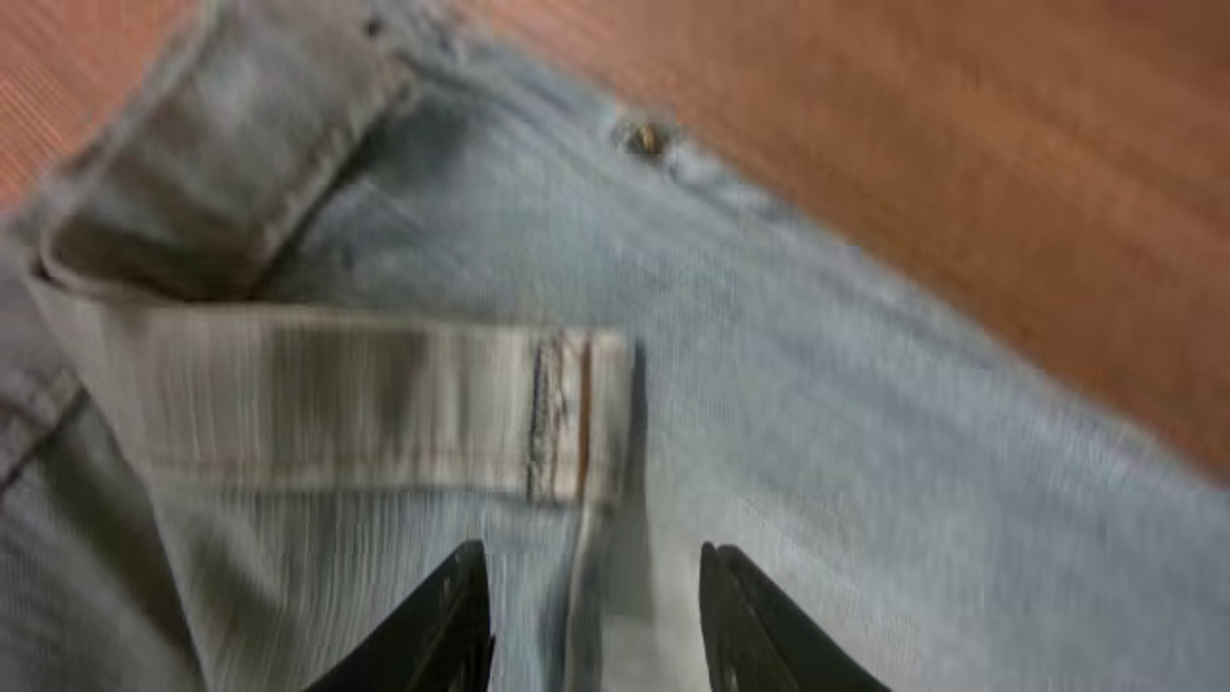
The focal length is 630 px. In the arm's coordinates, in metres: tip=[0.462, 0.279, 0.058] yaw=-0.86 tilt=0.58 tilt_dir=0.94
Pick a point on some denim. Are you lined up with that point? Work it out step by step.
Denim: at (419, 239)
Where the gripper would land: (642, 522)
Error right in the picture ≈ -0.055 m
Error up in the picture ≈ 0.068 m
Picture right, in the arm's axes = (cos(yaw), sin(yaw)) = (cos(-0.86), sin(-0.86)) = (0.652, -0.758)
Picture up, in the arm's axes = (-sin(yaw), cos(yaw)) = (0.758, 0.652)
Move = error right × picture right + error up × picture up = -0.055 × (0.652, -0.758) + 0.068 × (0.758, 0.652) = (0.016, 0.086) m
Target = tip + move = (0.462, 0.279) + (0.016, 0.086) = (0.478, 0.365) m
Distance to move = √(0.016² + 0.086²) = 0.087 m
Lined up (within 0.02 m)? 0.087 ≥ 0.02, so no
